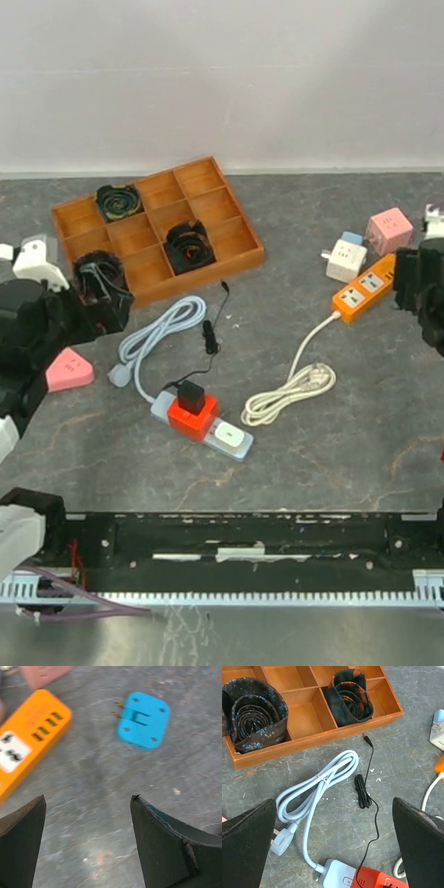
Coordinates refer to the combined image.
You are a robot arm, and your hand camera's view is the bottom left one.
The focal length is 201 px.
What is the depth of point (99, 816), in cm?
24.6
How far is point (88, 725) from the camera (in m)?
0.254
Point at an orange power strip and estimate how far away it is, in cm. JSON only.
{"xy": [6, 756], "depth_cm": 20.9}
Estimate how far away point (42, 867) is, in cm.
23.4
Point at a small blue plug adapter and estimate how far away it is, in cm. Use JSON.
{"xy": [142, 720], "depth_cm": 24.5}
